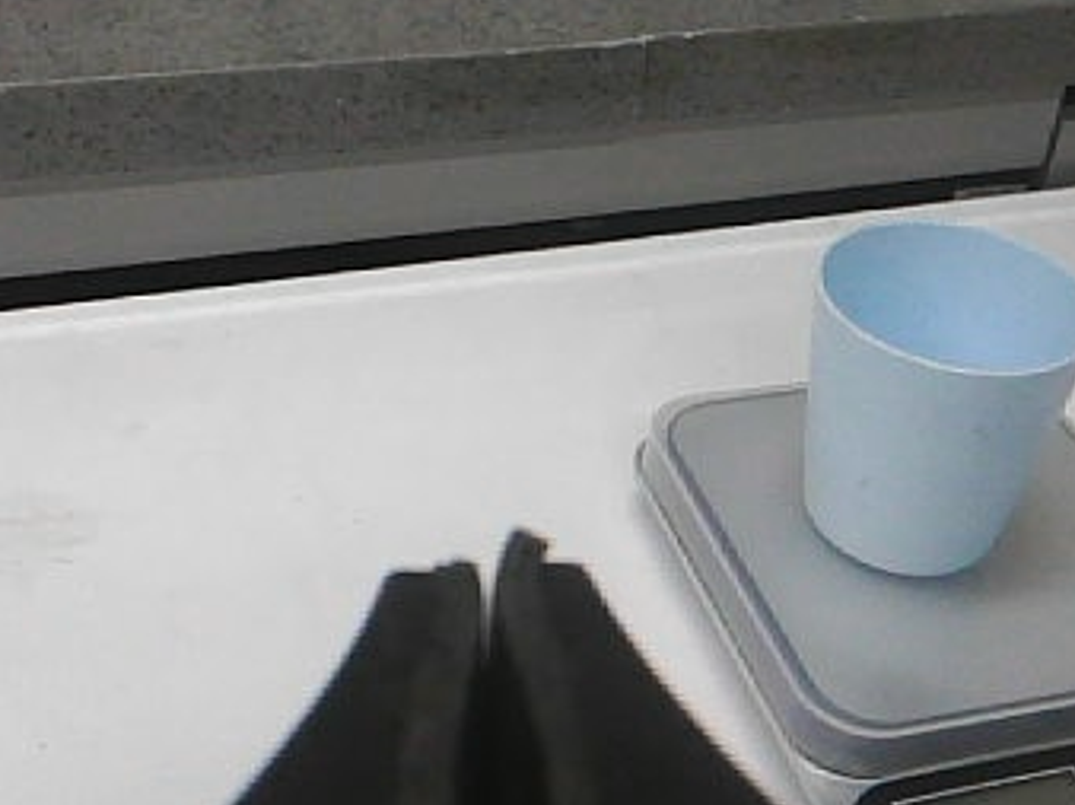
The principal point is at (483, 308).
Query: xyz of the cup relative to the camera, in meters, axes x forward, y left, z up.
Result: 0.456, -0.136, -0.006
